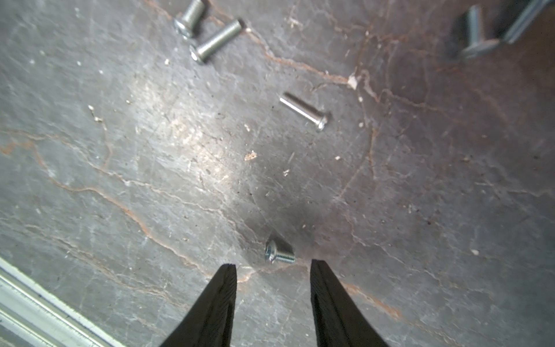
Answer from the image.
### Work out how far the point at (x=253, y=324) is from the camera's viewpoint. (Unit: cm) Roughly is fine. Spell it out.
thirteen centimetres

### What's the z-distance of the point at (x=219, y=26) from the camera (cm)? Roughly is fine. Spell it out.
eight centimetres

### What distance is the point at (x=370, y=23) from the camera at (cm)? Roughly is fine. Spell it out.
eight centimetres

